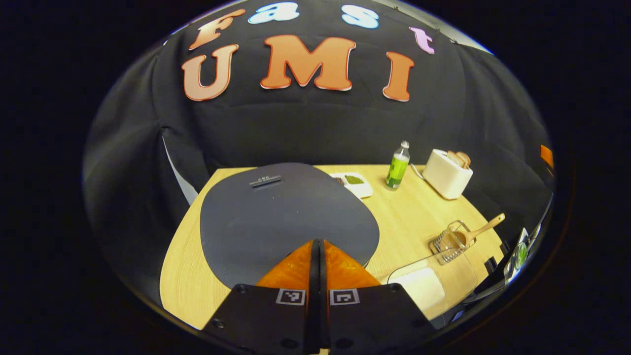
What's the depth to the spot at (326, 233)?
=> approx. 179 millimeters
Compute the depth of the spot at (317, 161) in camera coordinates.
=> approx. 756 millimeters
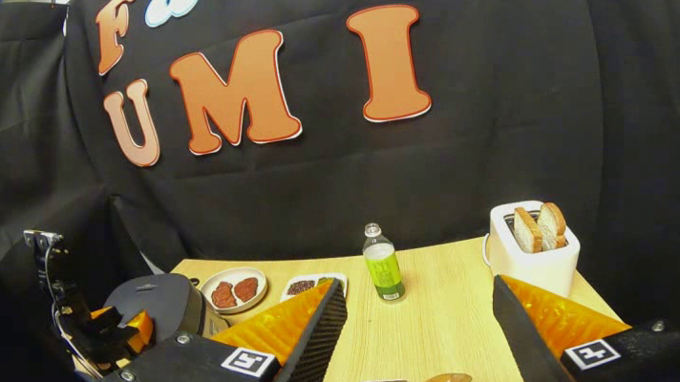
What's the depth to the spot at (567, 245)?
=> approx. 353 millimeters
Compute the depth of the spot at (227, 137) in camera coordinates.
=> approx. 785 millimeters
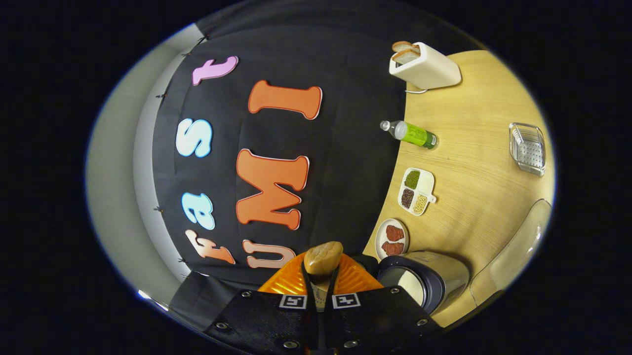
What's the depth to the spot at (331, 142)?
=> approx. 617 millimeters
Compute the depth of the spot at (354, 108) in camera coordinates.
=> approx. 577 millimeters
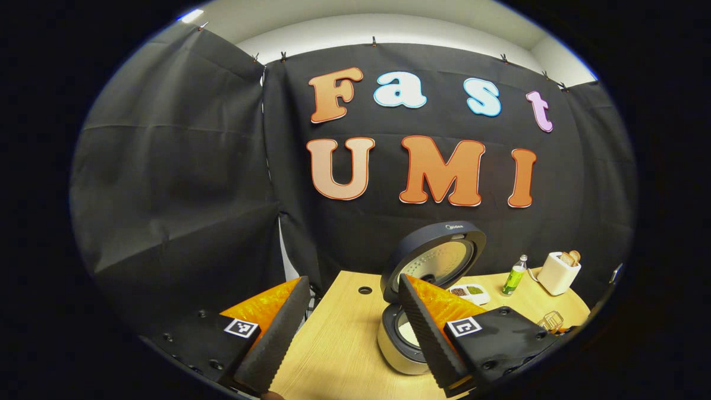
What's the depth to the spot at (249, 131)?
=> approx. 779 millimeters
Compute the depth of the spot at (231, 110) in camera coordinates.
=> approx. 634 millimeters
